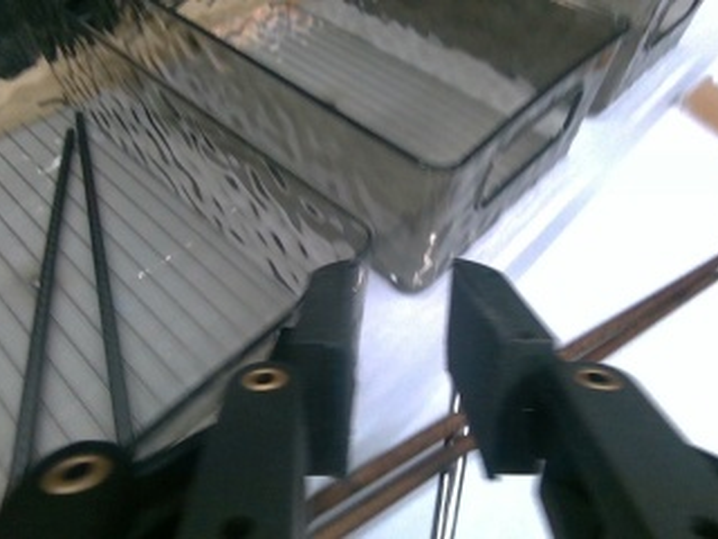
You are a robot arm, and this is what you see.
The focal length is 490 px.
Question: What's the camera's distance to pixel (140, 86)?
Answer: 20.0 cm

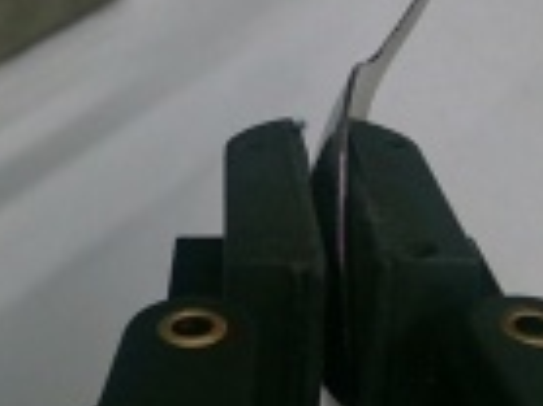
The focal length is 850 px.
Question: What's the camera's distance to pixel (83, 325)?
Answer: 17.3 cm

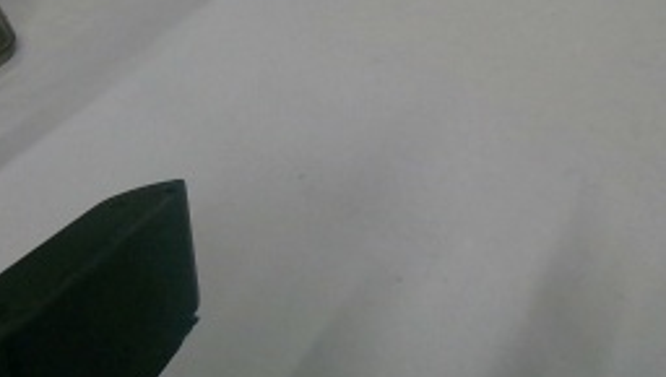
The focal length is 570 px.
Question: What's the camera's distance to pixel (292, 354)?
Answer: 13.2 cm

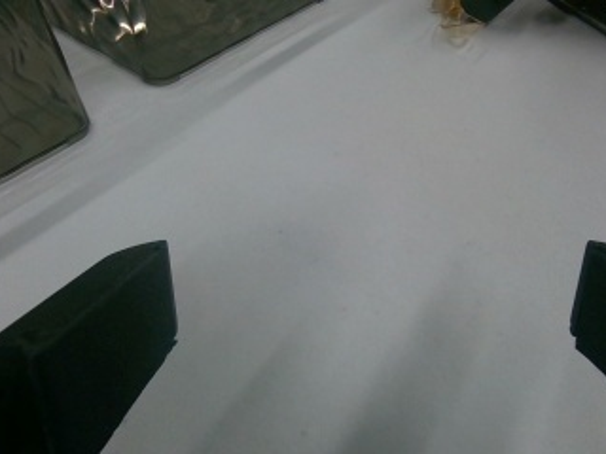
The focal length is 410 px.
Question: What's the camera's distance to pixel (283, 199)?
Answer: 17.4 cm

